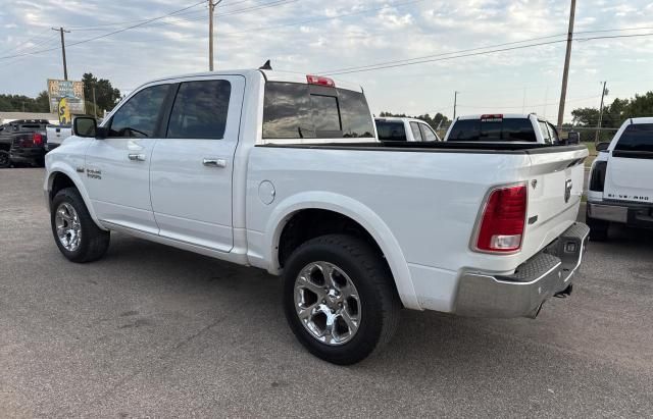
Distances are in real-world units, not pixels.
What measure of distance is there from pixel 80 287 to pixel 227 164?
7.06 feet

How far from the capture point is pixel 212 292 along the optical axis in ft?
15.1

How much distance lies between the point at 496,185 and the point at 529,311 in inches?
29.4

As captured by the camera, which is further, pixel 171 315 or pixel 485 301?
pixel 171 315

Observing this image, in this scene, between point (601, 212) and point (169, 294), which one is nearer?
point (169, 294)

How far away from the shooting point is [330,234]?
329cm

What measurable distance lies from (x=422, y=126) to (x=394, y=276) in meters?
9.12

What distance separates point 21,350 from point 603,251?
6267 millimetres

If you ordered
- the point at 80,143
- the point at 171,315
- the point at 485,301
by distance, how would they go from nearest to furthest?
the point at 485,301, the point at 171,315, the point at 80,143

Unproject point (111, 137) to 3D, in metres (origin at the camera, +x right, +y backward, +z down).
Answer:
(-2.09, -4.75, -0.70)

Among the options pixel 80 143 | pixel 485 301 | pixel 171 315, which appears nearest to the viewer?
pixel 485 301

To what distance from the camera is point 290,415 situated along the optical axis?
2670 mm

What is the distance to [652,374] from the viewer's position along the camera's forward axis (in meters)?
3.13

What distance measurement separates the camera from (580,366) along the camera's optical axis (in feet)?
10.6

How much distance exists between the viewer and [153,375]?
305cm

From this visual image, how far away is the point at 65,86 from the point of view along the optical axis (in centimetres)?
4306

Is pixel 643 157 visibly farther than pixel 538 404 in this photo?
Yes

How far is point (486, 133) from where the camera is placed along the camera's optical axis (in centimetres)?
911

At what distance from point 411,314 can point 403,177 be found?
1763 mm

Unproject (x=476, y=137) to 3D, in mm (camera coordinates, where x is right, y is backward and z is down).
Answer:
(2815, -9133, -1355)

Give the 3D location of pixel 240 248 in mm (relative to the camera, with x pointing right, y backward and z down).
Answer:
(-658, -3725, 296)

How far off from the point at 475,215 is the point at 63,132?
58.3 feet

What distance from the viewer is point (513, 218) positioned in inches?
99.2
